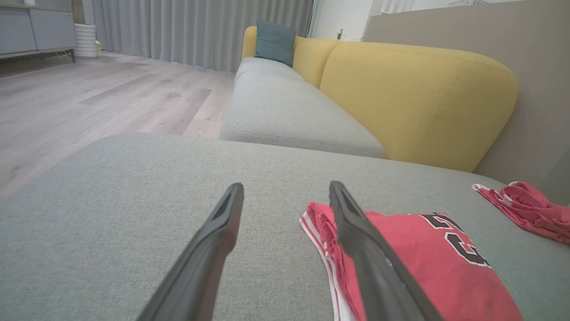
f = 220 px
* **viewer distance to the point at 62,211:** 9.4 in
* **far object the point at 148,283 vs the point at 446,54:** the point at 446,54
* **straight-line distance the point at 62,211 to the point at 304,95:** 38.9 in
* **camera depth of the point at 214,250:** 2.8 in
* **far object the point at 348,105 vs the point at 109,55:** the point at 109,55
